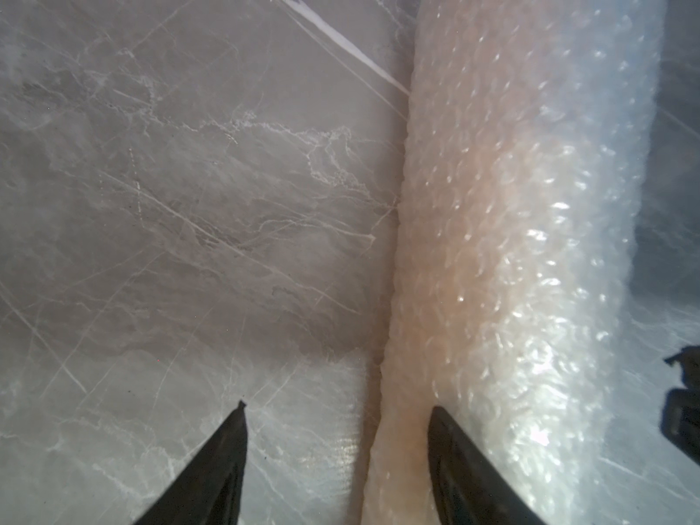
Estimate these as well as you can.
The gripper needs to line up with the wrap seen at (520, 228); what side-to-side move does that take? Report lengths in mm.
55 millimeters right.
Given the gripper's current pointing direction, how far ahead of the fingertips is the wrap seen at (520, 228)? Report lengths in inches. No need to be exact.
1 inch.
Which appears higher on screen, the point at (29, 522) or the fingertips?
In the camera image, the fingertips appear higher than the point at (29, 522).
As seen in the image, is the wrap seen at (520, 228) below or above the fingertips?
The wrap seen at (520, 228) appears above the fingertips in the image.
